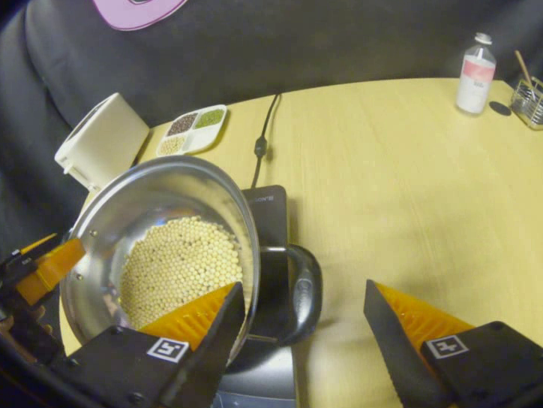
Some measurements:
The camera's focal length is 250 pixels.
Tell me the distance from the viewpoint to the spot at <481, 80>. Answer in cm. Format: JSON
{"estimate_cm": 22.7}
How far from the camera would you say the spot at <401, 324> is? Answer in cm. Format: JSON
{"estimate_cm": 8.7}
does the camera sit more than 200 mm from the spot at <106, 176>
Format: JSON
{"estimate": true}
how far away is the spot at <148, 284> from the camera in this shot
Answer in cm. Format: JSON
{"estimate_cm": 27.3}
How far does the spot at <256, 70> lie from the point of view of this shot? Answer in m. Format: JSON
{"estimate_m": 0.455}
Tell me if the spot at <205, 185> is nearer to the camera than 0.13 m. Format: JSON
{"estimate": false}
